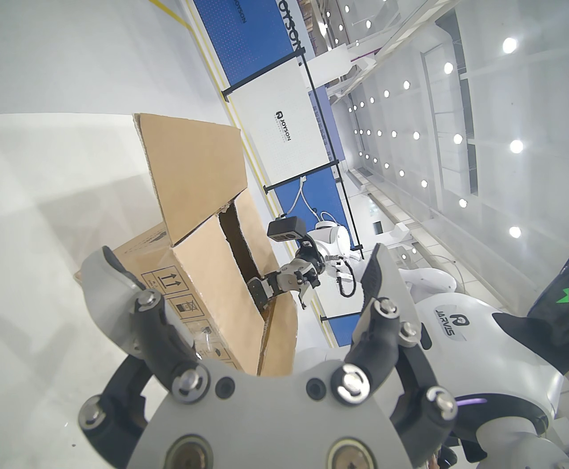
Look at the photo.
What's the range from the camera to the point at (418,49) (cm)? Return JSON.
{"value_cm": 445.5}
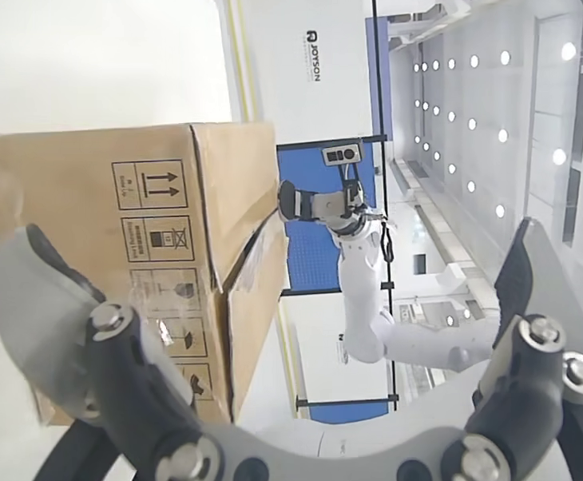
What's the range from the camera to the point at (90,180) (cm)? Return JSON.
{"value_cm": 25.9}
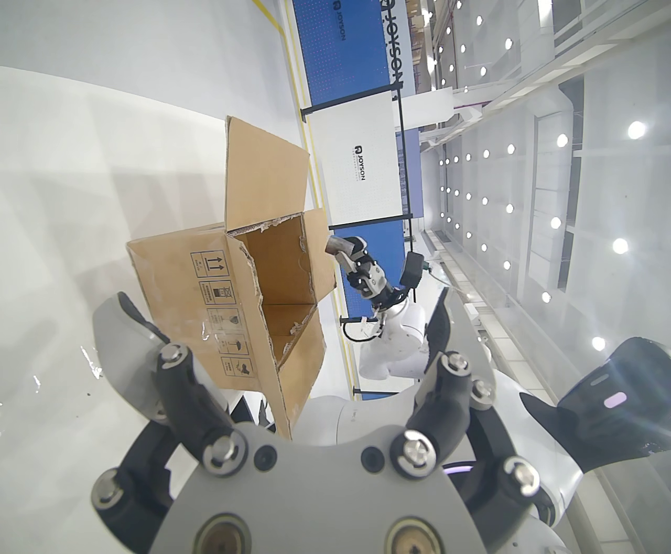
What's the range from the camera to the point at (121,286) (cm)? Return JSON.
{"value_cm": 32.3}
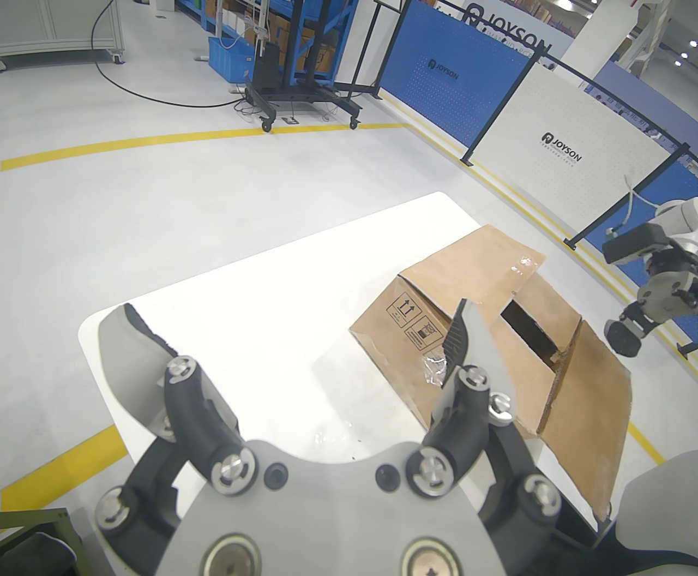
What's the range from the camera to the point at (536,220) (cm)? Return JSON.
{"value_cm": 261.7}
